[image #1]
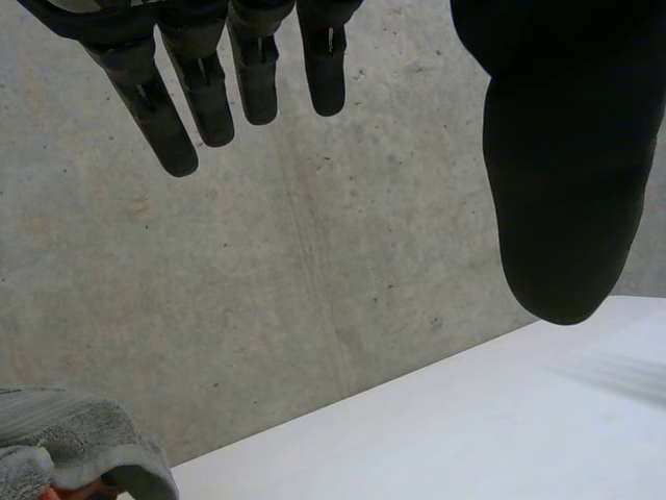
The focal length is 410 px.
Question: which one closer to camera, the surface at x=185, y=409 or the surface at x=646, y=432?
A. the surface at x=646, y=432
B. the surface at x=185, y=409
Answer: A

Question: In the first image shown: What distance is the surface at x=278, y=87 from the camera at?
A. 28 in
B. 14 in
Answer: A

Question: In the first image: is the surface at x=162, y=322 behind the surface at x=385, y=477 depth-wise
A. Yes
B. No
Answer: A

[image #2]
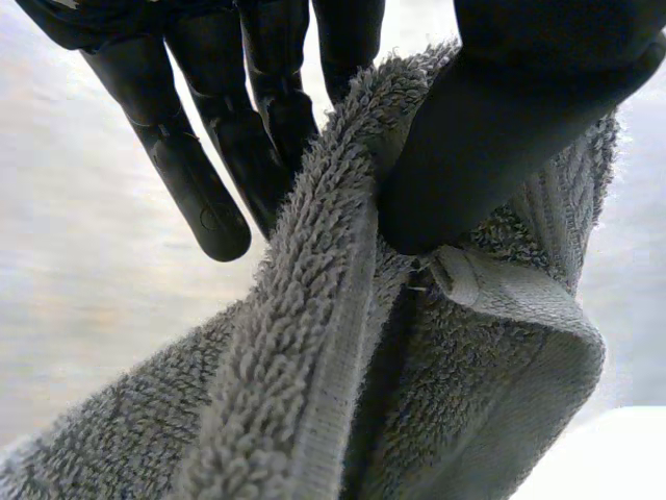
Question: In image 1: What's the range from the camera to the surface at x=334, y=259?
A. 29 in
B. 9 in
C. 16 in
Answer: A

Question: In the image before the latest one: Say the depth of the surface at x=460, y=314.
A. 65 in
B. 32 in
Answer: B

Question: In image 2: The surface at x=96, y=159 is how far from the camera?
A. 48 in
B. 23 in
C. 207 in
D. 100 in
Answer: B

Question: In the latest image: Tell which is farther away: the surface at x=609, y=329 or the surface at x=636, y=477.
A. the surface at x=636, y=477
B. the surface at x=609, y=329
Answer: B

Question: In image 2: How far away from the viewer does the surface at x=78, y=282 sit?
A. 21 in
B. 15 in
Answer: A

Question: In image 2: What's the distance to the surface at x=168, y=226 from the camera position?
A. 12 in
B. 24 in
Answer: B

